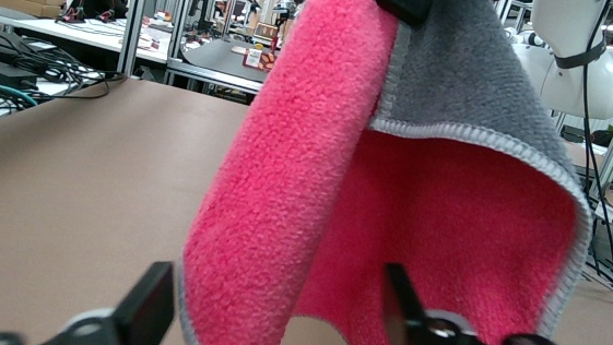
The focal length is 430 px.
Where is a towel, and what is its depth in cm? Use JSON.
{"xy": [408, 190], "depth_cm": 23.3}
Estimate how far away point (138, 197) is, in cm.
64.5
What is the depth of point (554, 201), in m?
0.170
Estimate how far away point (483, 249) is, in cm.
19.3
